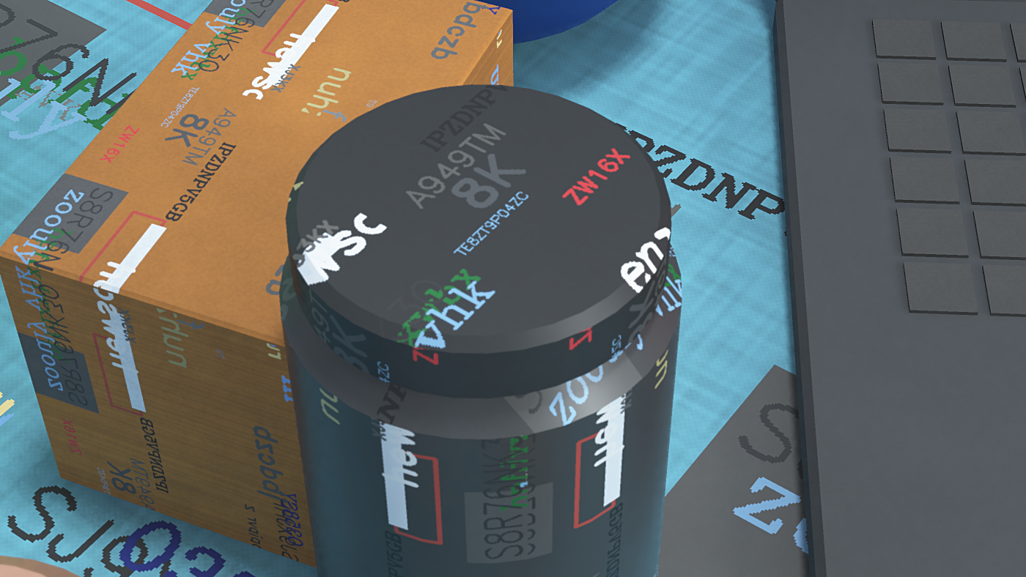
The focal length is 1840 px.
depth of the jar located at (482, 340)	11.5 inches
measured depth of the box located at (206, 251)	14.3 inches
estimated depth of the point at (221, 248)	14.4 inches
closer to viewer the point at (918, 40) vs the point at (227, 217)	the point at (227, 217)
